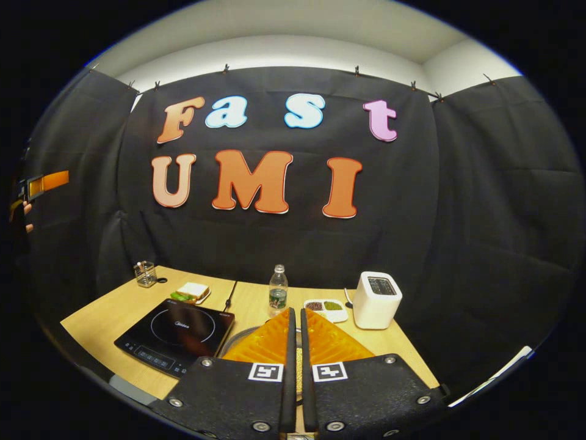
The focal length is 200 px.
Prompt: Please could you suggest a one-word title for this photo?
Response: Kitchen

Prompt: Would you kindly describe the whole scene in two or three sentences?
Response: A fisheye view shows a two-jawed gripper with orange fingers reaching over a light wooden table. On the table are a black cooktop, a bottle, a clear glass container, some food and a white box-shaped appliance. Behind it, black cloth hangs with large colourful letters spelling "Fast UMI".

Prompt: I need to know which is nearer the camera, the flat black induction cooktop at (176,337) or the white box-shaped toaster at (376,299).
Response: The flat black induction cooktop.

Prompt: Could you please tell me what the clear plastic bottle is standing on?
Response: The clear plastic bottle is standing on the wooden table.

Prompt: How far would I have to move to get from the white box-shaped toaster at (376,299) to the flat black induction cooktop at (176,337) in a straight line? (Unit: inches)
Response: Just about 21.8 inches.

